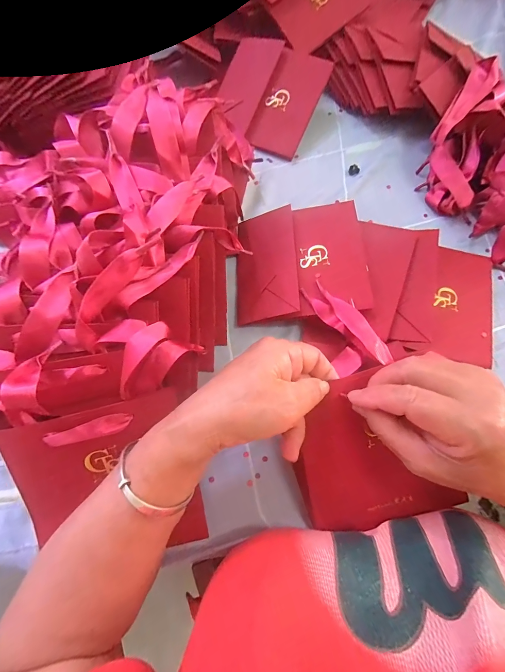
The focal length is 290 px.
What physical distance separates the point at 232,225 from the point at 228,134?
0.10 meters

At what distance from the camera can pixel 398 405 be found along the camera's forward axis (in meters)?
0.18

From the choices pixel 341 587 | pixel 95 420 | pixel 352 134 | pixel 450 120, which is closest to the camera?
pixel 341 587

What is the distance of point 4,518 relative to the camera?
0.849ft

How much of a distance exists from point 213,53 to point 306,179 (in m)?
0.25

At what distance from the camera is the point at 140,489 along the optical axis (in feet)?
0.59

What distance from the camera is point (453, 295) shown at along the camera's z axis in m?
0.32

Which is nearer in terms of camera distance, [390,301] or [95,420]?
[95,420]

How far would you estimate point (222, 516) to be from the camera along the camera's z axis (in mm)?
257

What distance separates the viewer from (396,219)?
36.5 centimetres

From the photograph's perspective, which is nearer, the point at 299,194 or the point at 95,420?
the point at 95,420

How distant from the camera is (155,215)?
24.1 centimetres

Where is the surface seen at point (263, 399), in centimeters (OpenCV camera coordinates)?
(0.7, 3.9, 17.7)

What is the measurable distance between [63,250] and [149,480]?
0.660 feet

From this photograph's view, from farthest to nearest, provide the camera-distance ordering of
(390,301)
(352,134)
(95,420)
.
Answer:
1. (352,134)
2. (390,301)
3. (95,420)

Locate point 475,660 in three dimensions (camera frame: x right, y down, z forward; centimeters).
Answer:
(11.1, 16.1, 14.2)

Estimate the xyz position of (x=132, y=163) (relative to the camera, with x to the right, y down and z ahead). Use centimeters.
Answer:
(-10.9, -15.7, 26.1)

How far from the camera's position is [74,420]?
0.723 ft

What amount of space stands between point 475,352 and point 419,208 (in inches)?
7.83

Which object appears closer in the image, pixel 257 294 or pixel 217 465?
pixel 217 465

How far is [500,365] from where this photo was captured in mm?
320

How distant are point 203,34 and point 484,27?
48.9cm

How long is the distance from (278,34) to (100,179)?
37.1 cm
